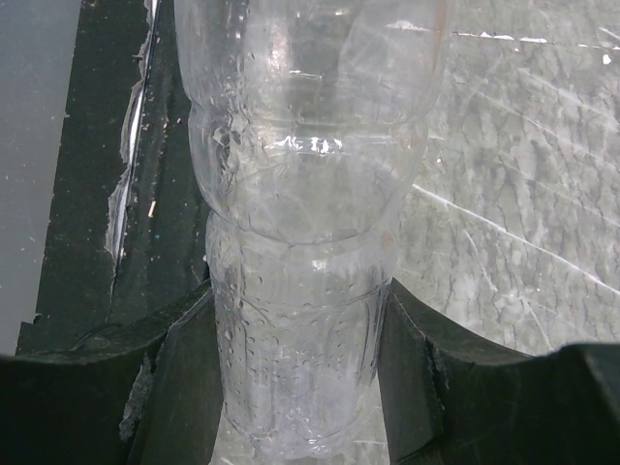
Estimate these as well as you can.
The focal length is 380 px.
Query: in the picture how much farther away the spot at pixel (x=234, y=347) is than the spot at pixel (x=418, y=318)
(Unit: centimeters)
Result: 2.8
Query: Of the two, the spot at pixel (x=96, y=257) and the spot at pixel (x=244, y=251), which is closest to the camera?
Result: spot at pixel (x=244, y=251)
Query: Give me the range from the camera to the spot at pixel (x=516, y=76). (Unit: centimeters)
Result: 26.3
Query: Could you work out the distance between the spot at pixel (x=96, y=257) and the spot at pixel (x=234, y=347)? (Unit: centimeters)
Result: 18.7
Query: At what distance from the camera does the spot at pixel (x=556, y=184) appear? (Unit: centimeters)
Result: 25.7
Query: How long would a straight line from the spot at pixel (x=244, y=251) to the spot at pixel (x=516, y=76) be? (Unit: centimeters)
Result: 24.9
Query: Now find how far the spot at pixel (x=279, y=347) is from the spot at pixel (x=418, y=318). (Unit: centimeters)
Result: 4.7
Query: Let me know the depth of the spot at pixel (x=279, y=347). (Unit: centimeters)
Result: 12.1
